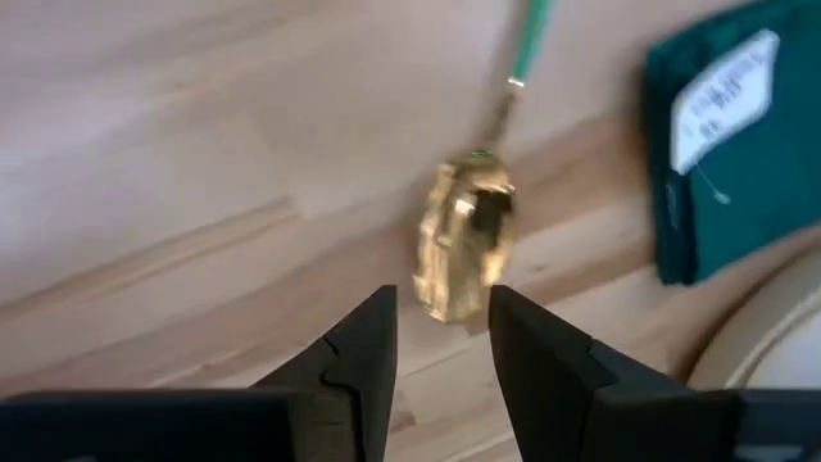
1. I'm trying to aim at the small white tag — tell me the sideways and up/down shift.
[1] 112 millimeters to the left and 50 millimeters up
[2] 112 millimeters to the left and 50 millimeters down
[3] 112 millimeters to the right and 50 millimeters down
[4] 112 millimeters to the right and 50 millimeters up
4
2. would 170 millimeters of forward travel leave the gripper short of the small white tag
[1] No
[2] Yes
1
